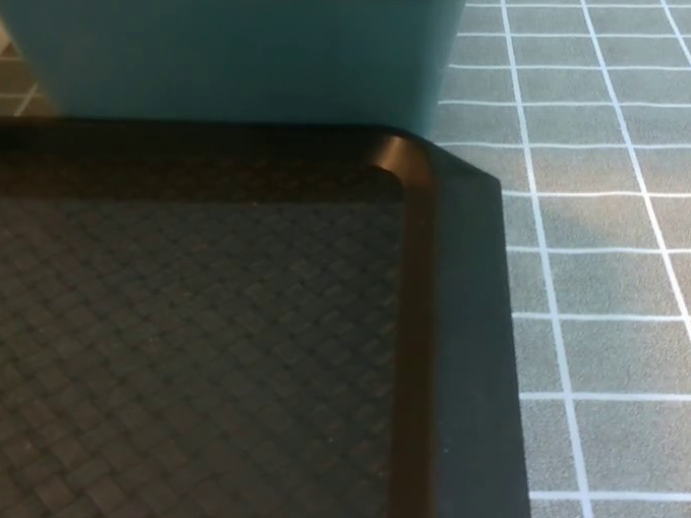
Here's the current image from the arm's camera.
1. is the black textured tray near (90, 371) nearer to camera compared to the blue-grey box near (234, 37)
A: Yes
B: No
A: Yes
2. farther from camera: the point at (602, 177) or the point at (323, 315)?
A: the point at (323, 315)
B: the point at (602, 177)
B: the point at (602, 177)
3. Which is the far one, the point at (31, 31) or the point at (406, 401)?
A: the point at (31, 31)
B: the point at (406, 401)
A: the point at (31, 31)
